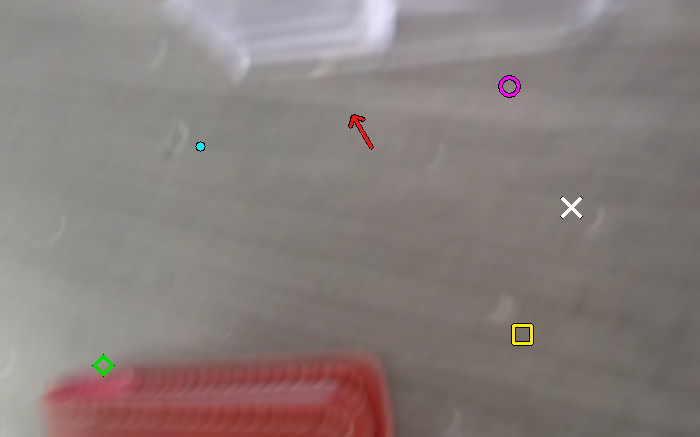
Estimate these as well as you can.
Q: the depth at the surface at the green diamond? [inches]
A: 5.0in
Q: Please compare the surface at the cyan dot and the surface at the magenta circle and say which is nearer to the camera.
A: The surface at the magenta circle
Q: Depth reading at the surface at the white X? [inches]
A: 3.4in
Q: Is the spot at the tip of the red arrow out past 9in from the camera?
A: No
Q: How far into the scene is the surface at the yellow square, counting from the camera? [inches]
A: 3.5in
